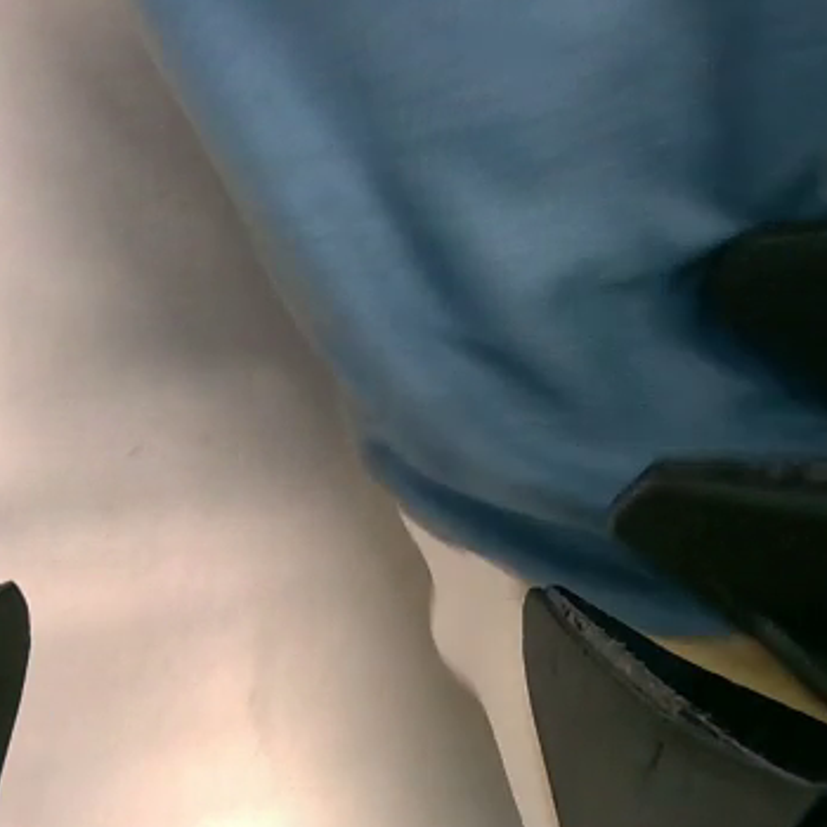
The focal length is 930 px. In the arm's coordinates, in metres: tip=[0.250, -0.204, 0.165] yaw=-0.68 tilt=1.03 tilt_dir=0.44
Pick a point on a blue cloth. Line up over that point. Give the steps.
Blue cloth: at (485, 131)
Going straight down, the gripper lands at: (6, 551)
Offset right in the picture ≈ 0.018 m
Offset up in the picture ≈ 0.072 m
Picture right, in the arm's axes = (cos(yaw), sin(yaw)) = (cos(-0.68), sin(-0.68)) = (0.778, -0.629)
Picture up, in the arm's axes = (-sin(yaw), cos(yaw)) = (0.629, 0.778)
Move = offset right · picture right + offset up · picture up = 0.018 · (0.778, -0.629) + 0.072 · (0.629, 0.778) = (0.059, 0.045) m
New position = tip + move = (0.250, -0.204) + (0.059, 0.045) = (0.309, -0.159) m
Distance to move = √(0.059² + 0.045²) = 0.074 m
Lined up already (within 0.02 m)? 0.074 ≥ 0.02, so no
